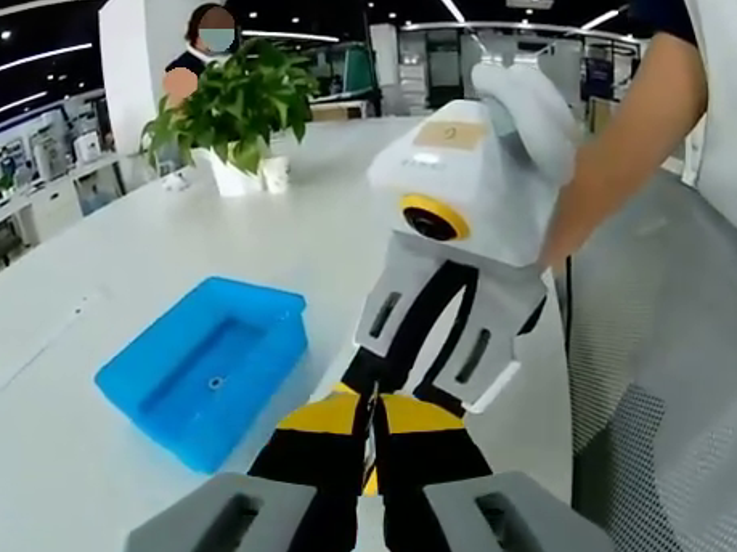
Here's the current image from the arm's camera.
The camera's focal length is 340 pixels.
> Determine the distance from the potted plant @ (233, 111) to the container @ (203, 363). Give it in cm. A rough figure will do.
44 cm.
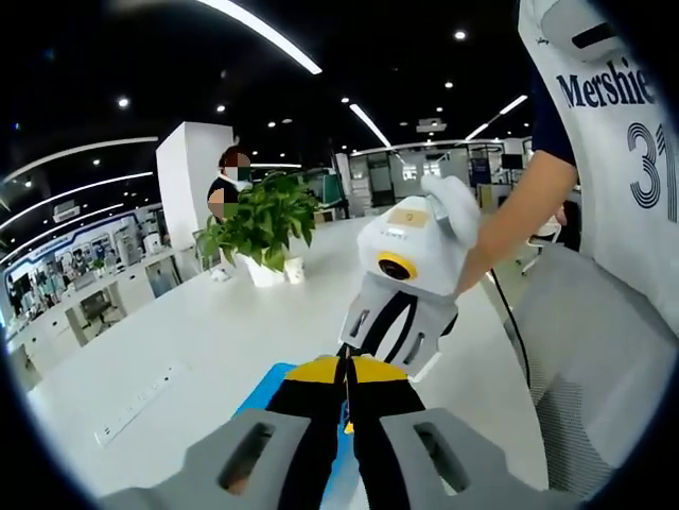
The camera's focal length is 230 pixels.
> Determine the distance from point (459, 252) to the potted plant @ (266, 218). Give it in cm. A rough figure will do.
51 cm.
